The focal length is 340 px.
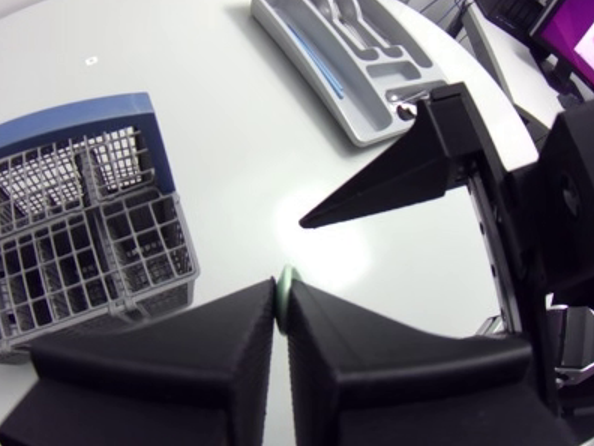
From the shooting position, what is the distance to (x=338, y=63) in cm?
50.1

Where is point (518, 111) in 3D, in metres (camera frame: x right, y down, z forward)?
(0.589, -0.281, 0.726)

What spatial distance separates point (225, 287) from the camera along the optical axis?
336 mm

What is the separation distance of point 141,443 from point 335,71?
0.56 m

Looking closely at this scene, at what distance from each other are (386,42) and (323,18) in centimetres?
16.3

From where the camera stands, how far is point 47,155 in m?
0.21

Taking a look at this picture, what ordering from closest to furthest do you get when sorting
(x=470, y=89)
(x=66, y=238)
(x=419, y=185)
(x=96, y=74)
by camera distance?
(x=419, y=185)
(x=66, y=238)
(x=96, y=74)
(x=470, y=89)

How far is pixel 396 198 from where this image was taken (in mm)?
161

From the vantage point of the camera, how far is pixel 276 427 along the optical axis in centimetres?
29.3

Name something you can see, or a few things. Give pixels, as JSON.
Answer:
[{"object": "organizer", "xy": [344, 35]}]

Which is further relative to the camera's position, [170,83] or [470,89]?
[470,89]

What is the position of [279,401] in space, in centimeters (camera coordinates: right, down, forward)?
(-1.5, 17.7, 30.4)

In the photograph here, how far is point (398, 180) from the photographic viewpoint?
14.6cm

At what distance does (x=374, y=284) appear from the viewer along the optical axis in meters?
0.39

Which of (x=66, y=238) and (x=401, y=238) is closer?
(x=66, y=238)

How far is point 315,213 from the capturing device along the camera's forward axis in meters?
0.16

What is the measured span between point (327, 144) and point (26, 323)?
39.8 cm

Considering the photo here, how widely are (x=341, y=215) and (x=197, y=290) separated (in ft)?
0.70
